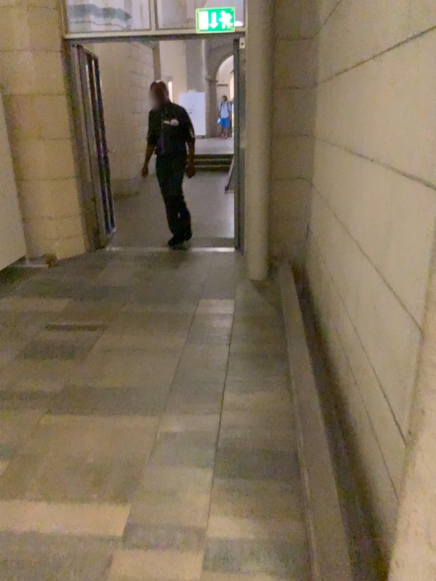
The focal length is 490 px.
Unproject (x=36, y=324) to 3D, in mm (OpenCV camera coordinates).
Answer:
(-1334, 299, 3598)

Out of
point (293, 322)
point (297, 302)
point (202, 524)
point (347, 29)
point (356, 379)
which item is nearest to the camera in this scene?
point (202, 524)

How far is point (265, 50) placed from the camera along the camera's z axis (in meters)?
3.86

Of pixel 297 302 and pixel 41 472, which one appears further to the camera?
pixel 297 302

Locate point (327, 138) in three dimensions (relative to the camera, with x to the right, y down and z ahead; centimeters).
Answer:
(72, -95, 318)

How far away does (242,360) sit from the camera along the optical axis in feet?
9.91

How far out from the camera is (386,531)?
1.80m

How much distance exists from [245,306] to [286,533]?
222 centimetres

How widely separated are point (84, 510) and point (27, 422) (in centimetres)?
73

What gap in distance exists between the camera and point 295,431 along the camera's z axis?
232 centimetres

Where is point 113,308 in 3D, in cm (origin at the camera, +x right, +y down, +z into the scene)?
(-82, 19, 387)

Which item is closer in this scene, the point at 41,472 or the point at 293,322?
the point at 41,472

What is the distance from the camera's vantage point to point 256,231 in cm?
430

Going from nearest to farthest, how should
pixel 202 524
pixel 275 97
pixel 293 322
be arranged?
1. pixel 202 524
2. pixel 293 322
3. pixel 275 97

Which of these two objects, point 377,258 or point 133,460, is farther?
point 133,460

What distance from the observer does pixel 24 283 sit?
443cm

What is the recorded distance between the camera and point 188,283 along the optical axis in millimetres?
4391

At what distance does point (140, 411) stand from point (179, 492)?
0.64 meters

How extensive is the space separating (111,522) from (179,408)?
0.78 meters

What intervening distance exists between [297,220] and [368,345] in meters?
2.80

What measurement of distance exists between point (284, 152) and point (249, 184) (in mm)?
831

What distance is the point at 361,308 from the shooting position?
216cm

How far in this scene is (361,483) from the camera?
2088 millimetres
